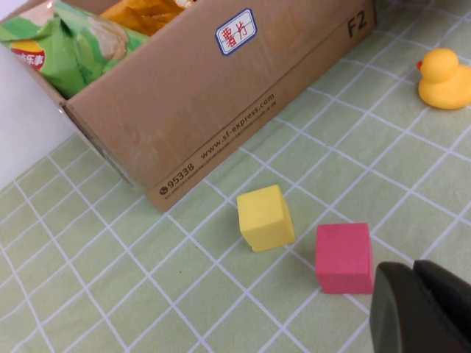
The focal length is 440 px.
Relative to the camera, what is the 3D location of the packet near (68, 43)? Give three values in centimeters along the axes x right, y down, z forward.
(-12.6, -10.7, 34.3)
